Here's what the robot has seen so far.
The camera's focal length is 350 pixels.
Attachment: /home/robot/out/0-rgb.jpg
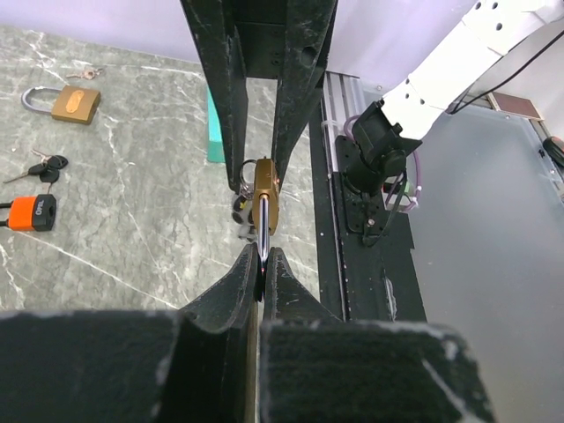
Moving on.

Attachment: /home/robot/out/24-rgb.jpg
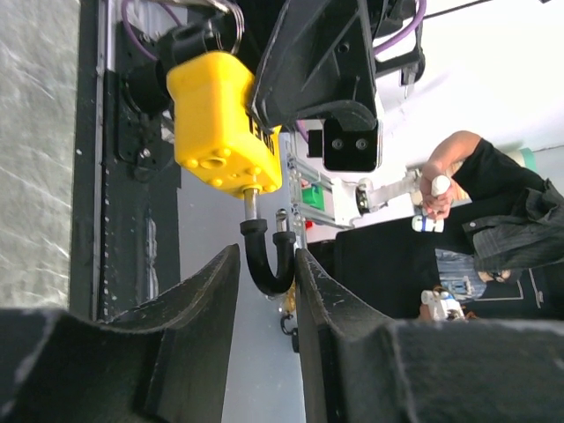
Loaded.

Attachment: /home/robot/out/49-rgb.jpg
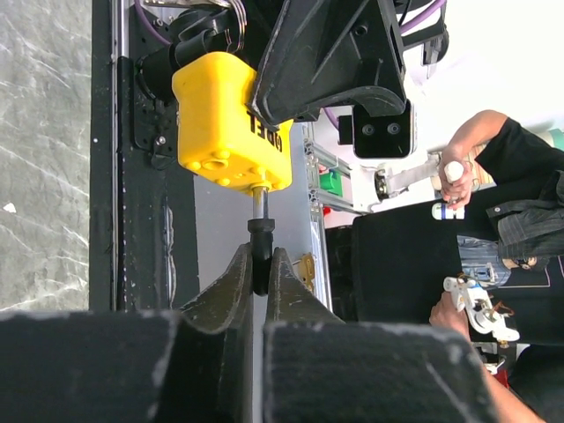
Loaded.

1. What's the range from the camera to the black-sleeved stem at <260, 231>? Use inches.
~5.1 inches
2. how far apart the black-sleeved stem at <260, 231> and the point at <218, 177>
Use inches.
~1.0 inches
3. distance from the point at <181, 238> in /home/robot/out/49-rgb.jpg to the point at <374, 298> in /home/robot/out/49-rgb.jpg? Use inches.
~25.4 inches
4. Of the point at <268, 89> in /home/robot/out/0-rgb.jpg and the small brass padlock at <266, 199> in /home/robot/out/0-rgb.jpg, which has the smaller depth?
the small brass padlock at <266, 199> in /home/robot/out/0-rgb.jpg
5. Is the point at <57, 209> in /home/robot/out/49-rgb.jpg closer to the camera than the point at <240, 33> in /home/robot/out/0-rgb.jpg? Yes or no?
no
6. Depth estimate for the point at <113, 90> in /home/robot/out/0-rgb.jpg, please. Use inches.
~22.4 inches
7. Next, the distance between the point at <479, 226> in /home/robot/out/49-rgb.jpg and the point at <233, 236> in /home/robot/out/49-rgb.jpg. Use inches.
~24.0 inches
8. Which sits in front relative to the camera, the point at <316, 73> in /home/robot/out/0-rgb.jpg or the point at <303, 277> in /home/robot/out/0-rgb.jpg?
the point at <316, 73> in /home/robot/out/0-rgb.jpg
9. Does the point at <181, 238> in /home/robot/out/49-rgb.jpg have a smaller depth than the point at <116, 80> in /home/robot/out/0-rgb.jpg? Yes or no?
yes
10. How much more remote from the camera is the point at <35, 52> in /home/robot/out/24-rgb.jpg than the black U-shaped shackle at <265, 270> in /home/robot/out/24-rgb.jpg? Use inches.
~9.1 inches
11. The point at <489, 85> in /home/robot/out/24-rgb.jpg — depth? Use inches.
~58.2 inches
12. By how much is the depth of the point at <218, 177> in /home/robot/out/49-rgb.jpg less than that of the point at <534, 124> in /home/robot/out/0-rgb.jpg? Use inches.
27.6 inches
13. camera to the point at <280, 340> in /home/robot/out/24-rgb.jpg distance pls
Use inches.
~27.8 inches
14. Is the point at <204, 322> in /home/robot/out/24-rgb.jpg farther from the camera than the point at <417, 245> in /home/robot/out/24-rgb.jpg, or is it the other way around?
the point at <417, 245> in /home/robot/out/24-rgb.jpg
